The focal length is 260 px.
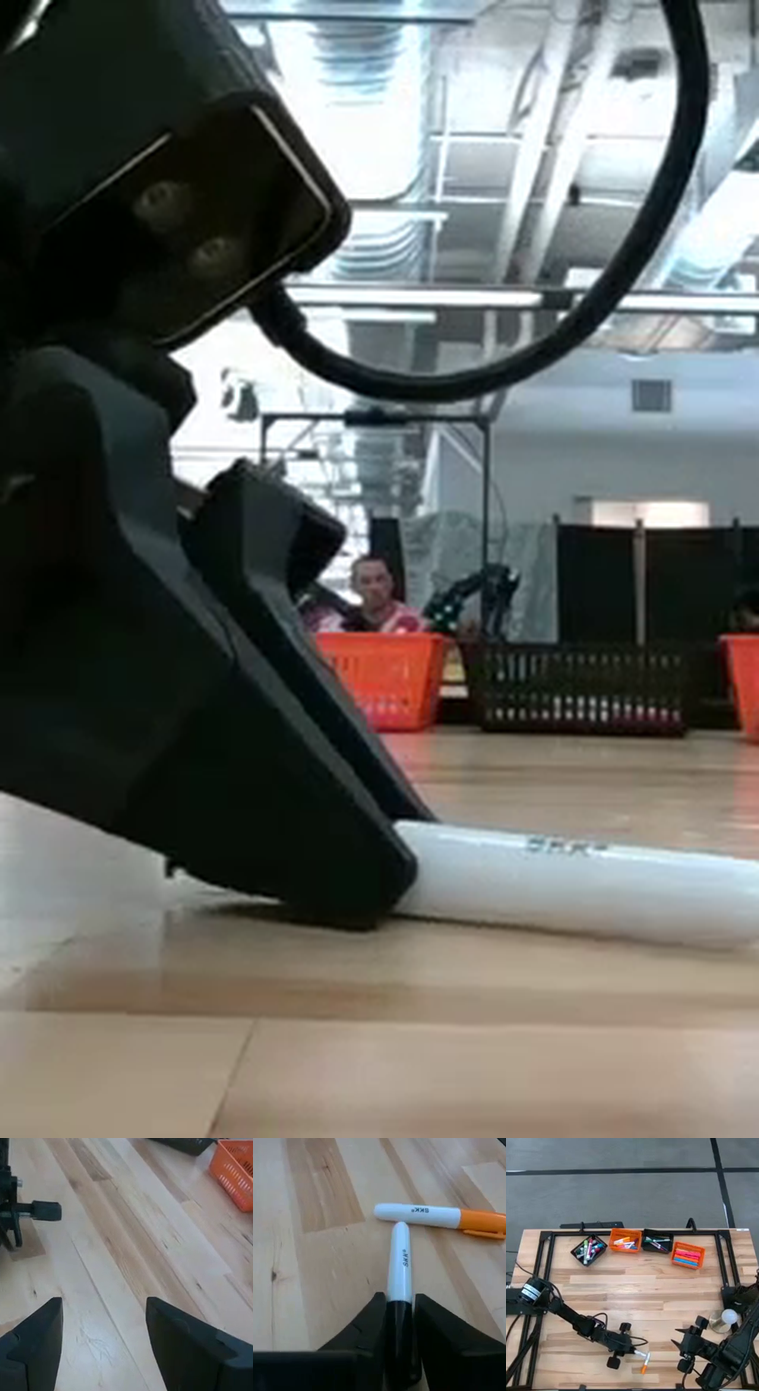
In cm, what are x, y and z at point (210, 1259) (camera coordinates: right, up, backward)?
(12.8, 0.8, -43.9)

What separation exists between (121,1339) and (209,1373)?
25.9cm

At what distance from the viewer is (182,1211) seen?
0.481 m

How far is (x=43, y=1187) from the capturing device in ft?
1.321

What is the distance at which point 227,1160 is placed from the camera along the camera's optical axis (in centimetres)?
53.1

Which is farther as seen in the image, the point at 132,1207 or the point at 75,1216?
the point at 132,1207

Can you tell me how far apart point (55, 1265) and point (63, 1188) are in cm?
14.8

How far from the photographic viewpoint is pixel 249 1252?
0.478 meters

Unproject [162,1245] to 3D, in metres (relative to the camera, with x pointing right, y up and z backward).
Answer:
(0.052, 0.030, -0.422)

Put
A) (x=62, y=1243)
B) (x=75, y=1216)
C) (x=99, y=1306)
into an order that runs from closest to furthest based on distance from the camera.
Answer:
(x=99, y=1306), (x=62, y=1243), (x=75, y=1216)

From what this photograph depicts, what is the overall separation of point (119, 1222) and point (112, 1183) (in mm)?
89

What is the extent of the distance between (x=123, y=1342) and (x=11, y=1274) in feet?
0.522

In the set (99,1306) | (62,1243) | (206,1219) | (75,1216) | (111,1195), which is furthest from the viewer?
(206,1219)

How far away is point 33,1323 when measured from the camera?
0.077 metres

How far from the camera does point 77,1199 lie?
0.413 m

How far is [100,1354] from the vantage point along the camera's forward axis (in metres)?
0.299

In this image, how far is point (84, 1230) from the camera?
15.15 inches

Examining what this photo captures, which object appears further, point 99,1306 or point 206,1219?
point 206,1219

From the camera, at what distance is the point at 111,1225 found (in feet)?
1.340

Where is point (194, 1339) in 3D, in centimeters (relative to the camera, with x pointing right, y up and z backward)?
(1.7, -2.0, -7.4)

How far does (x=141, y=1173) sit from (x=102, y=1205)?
0.127 m

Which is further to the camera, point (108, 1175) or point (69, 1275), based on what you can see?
point (108, 1175)

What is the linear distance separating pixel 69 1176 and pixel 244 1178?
1.022 feet
